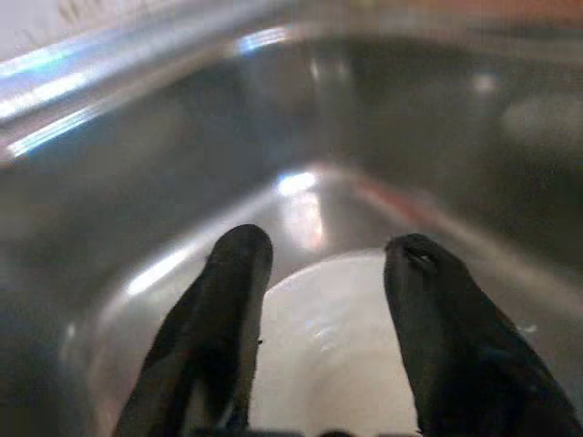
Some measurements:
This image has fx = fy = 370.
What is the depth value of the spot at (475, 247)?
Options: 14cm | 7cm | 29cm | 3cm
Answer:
29cm
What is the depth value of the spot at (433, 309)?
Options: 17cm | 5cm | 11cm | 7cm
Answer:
7cm
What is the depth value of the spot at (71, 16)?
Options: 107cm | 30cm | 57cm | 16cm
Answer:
30cm
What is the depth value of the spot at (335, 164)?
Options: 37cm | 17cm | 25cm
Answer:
37cm
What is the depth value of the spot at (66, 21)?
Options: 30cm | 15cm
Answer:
30cm
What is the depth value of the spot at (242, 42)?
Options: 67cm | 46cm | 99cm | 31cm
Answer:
31cm
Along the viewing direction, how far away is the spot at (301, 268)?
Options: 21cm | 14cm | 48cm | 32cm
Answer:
32cm
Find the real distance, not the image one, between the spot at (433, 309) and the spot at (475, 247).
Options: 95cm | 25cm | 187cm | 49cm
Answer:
25cm
